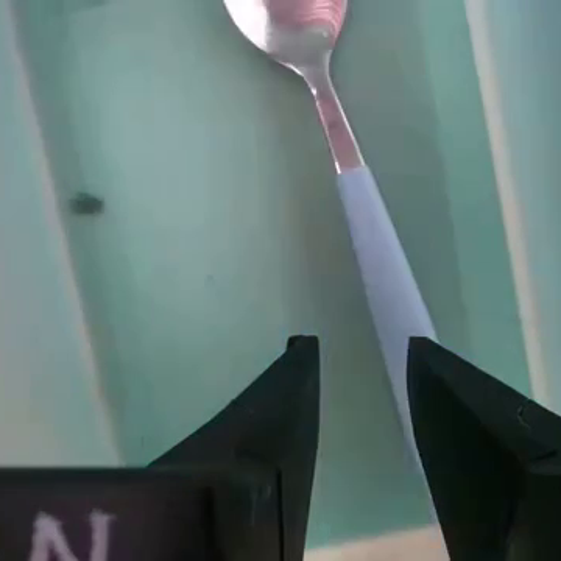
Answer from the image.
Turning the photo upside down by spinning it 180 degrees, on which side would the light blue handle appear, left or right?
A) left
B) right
A
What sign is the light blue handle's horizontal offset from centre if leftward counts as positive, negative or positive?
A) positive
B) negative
B
